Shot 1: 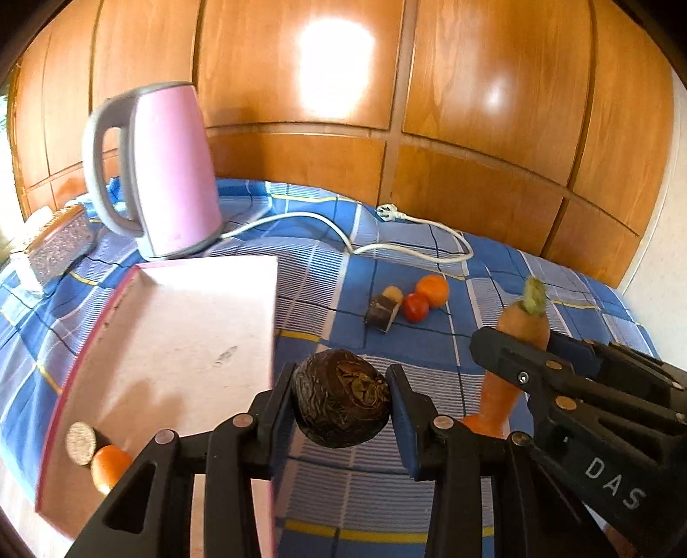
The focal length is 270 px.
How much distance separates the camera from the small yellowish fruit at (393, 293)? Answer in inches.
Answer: about 11 in
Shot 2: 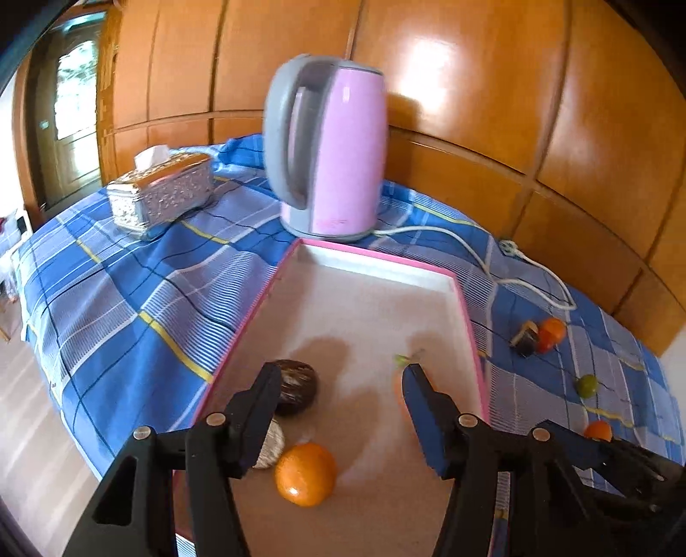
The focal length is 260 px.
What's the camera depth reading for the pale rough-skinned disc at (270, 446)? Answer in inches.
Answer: about 5 in
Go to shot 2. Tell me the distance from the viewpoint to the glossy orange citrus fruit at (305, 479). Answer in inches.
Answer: about 5 in
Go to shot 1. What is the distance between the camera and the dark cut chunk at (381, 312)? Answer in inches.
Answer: about 10 in
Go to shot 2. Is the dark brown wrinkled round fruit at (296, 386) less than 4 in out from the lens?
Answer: no
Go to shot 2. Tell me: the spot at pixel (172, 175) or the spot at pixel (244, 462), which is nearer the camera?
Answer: the spot at pixel (244, 462)
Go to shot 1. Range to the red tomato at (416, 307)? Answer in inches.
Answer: about 11 in
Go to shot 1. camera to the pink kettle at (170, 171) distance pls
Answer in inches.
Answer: about 10 in
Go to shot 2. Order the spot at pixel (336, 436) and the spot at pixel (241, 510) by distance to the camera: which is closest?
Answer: the spot at pixel (241, 510)
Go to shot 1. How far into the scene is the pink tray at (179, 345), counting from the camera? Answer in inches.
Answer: about 8 in
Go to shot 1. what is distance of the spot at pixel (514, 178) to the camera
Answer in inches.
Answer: about 16 in
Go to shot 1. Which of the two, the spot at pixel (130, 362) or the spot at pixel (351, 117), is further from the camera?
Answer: the spot at pixel (351, 117)
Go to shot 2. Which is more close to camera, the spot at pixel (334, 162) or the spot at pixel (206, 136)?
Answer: the spot at pixel (334, 162)
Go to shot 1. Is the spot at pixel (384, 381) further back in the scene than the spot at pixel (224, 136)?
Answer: no
